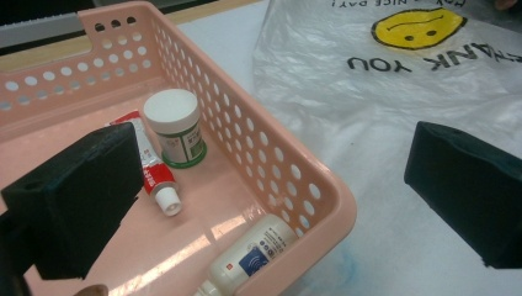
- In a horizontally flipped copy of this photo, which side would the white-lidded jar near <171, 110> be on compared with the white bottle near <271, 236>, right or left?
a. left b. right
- b
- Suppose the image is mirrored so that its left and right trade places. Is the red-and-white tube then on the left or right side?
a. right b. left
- a
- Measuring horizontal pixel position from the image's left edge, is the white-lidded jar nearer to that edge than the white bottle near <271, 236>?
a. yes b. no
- a
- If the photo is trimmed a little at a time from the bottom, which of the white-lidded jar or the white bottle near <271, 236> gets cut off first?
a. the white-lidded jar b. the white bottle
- b
